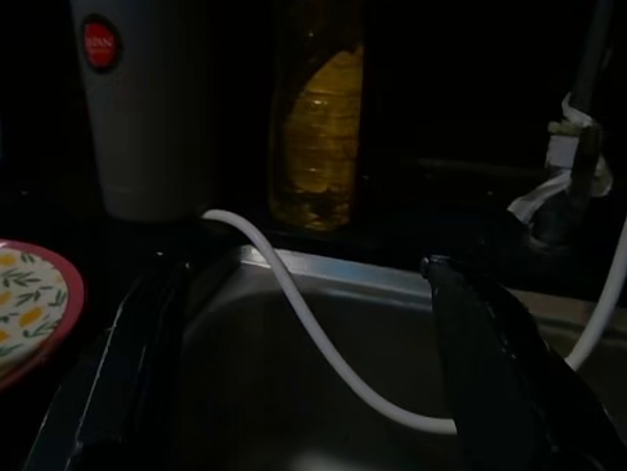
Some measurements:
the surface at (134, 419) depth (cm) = 7
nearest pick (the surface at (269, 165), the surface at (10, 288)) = surface at (10, 288)
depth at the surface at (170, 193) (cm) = 48
